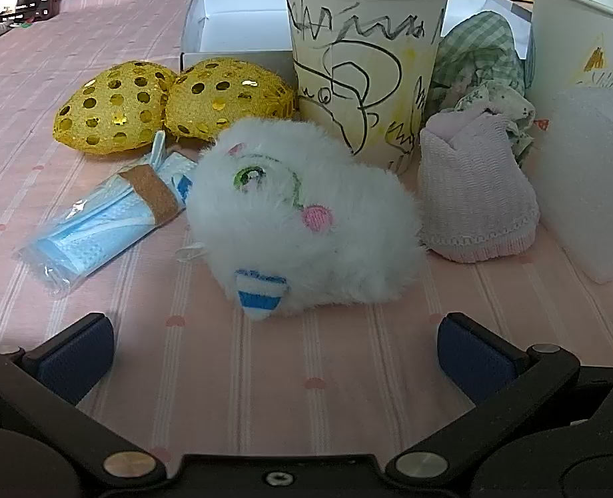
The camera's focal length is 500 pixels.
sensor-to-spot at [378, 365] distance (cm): 14.7
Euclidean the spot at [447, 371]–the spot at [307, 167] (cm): 7.5
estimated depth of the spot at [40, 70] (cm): 32.6
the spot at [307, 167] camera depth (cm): 15.5
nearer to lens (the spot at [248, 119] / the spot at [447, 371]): spot at [447, 371]
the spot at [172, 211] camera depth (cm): 18.8
